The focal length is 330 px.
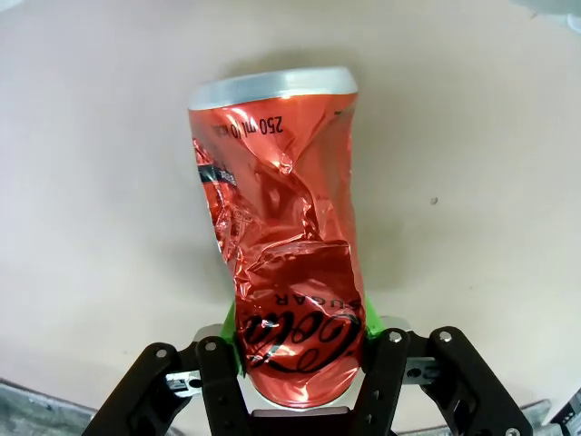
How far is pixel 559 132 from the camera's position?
0.114 metres

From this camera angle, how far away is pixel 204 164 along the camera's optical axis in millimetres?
104

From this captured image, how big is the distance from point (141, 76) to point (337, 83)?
0.252 ft

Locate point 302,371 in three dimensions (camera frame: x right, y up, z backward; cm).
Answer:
(0.6, -4.9, -10.6)

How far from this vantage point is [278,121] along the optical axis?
0.092 m

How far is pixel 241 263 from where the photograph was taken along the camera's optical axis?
105mm

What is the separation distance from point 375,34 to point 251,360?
0.127 meters

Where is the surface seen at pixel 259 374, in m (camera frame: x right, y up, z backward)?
(-0.009, -0.051, -0.108)

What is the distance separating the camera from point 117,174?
0.133 m

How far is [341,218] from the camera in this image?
0.333 feet

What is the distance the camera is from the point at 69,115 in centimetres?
12.1

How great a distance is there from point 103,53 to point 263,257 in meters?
0.106

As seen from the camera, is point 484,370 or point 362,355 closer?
point 484,370

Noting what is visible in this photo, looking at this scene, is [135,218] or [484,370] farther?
[135,218]

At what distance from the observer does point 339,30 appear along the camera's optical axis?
108mm

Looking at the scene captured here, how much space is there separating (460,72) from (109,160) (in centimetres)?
15.3

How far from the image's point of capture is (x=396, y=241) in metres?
0.146

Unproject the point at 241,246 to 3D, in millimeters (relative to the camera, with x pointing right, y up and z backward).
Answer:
(-14, -6, -105)

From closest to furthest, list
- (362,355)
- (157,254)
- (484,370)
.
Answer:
(484,370) → (362,355) → (157,254)

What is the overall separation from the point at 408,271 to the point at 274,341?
8.0 cm

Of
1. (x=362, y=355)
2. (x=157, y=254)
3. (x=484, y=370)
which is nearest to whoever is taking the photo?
(x=484, y=370)

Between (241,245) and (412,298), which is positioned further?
(412,298)

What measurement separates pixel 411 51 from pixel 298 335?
11.3cm
